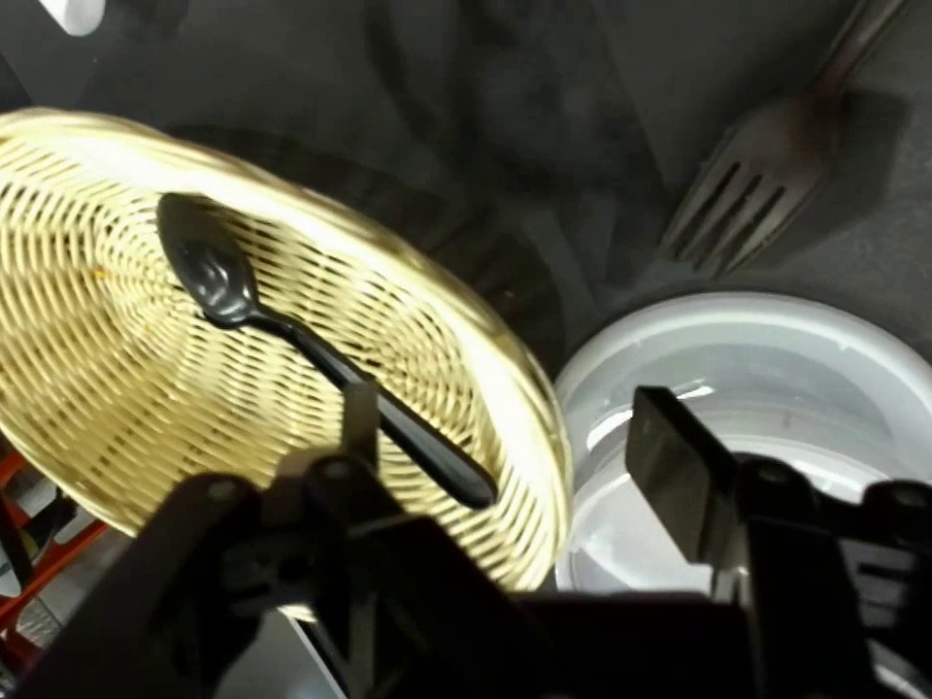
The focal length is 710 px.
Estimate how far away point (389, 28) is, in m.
0.206
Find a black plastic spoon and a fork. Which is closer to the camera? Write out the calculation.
Black plastic spoon: pixel (331, 360), depth: about 23.8 cm
Fork: pixel (767, 174), depth: about 17.8 cm
Depths: 17.8 < 23.8
Answer: fork
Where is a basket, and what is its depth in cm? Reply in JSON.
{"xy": [49, 319], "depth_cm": 28.5}
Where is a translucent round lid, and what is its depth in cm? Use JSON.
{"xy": [905, 388], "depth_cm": 19.4}
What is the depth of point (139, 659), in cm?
8.0
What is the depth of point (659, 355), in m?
0.218
